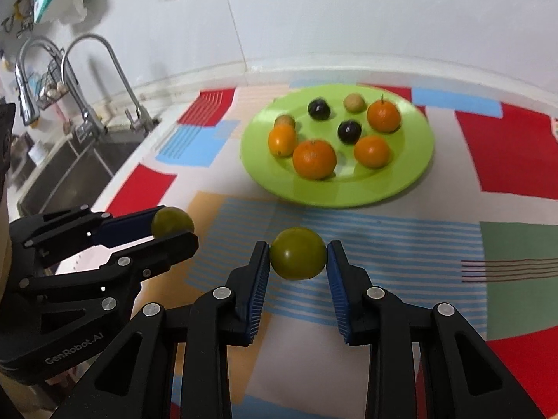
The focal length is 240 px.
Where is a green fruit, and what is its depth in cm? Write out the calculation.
Location: (297, 252)
Endpoints: (298, 227), (298, 280)
Size in pixels = 280 − 227 = 53 px
True size ≈ 2.5 cm
Depth = focal length × true size ÷ size in pixels = 240 × 2.5 ÷ 53 = 11.3 cm
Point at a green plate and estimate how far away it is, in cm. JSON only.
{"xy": [353, 185], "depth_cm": 21.3}
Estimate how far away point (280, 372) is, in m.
0.126
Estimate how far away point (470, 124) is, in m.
0.259
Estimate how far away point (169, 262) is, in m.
0.107
